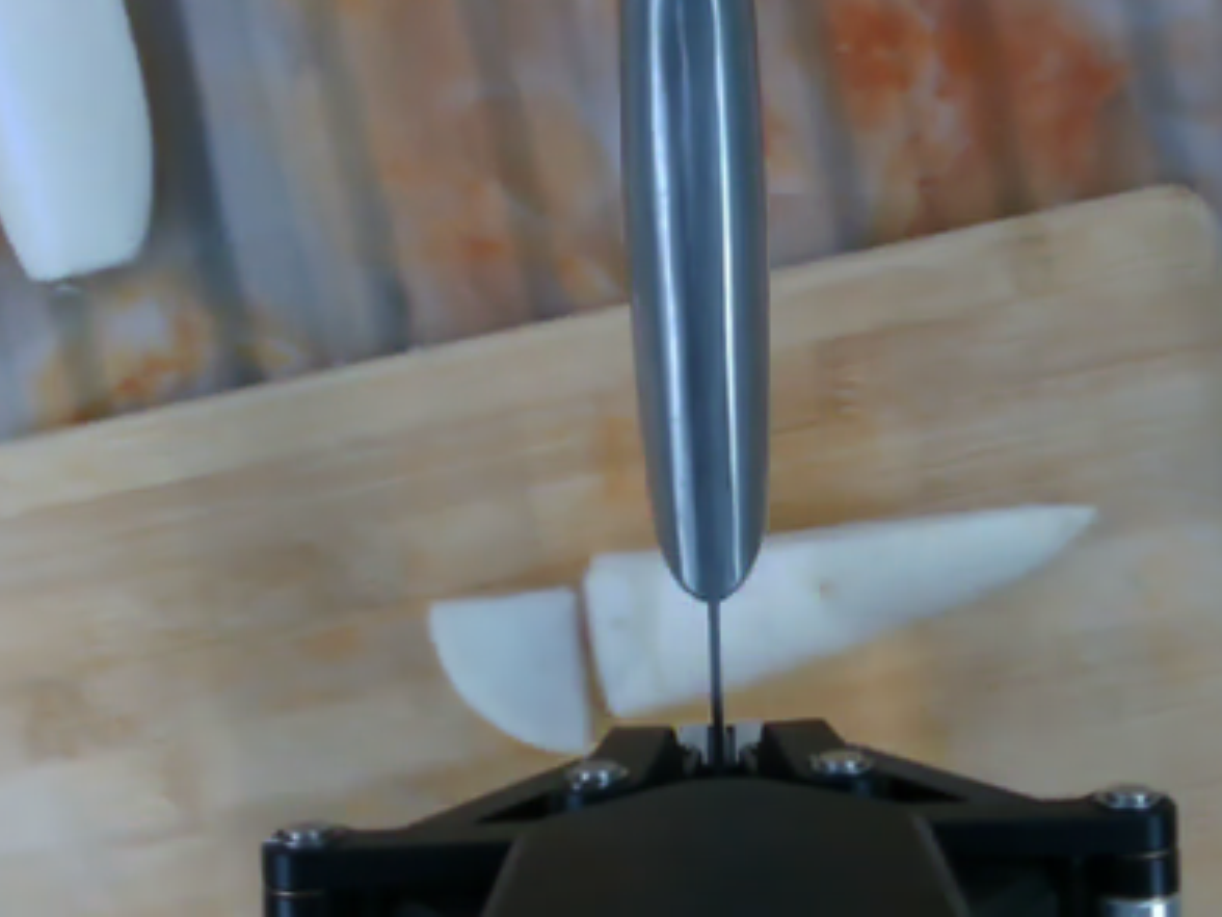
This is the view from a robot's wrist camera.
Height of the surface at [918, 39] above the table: 0.0 centimeters
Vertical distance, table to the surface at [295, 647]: 1.8 centimeters
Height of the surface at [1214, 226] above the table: 1.7 centimeters
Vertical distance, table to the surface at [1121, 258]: 1.8 centimeters
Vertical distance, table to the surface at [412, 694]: 1.8 centimeters
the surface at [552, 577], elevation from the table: 1.8 centimeters
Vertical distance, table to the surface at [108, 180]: 2.0 centimeters
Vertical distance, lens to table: 36.5 centimeters
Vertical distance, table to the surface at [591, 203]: 0.0 centimeters
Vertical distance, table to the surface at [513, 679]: 2.9 centimeters
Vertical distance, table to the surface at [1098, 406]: 1.9 centimeters
